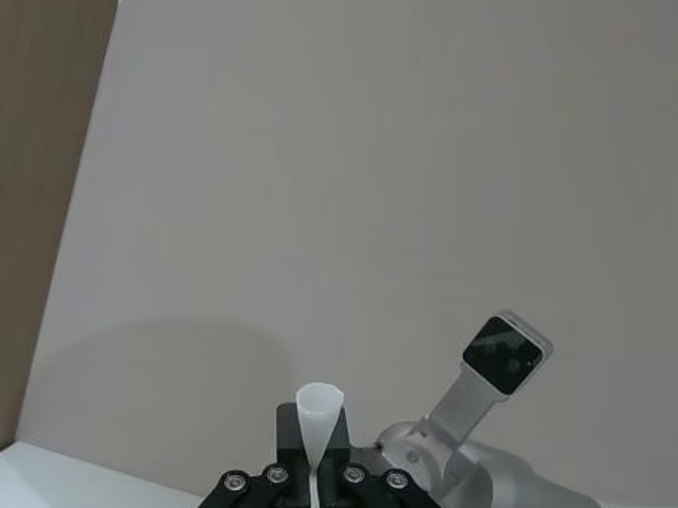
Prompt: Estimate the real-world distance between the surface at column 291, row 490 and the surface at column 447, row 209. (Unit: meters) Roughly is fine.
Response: Looks like 0.62 m.

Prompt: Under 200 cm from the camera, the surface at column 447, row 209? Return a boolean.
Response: true

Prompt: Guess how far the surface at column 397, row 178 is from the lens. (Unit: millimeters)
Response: I'd say 737 mm.

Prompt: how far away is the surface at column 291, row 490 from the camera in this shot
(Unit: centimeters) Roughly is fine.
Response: The camera is 15 cm from the surface at column 291, row 490.

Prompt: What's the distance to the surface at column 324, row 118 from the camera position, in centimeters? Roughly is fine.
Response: 73 cm or so.

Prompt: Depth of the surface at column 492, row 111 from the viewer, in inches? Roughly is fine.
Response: Estimated at 29 in.

